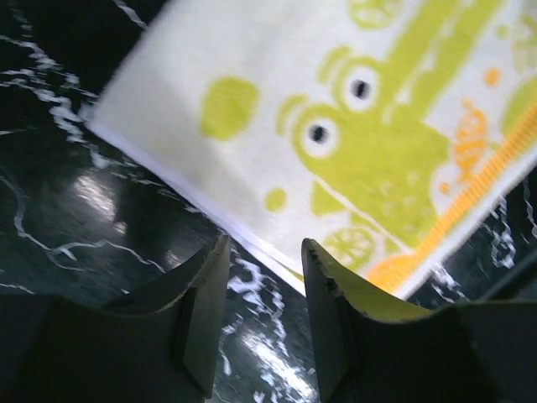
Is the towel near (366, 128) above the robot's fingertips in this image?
yes
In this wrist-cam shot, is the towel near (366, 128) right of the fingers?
yes
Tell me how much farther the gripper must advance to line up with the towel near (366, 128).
approx. 7.9 centimetres
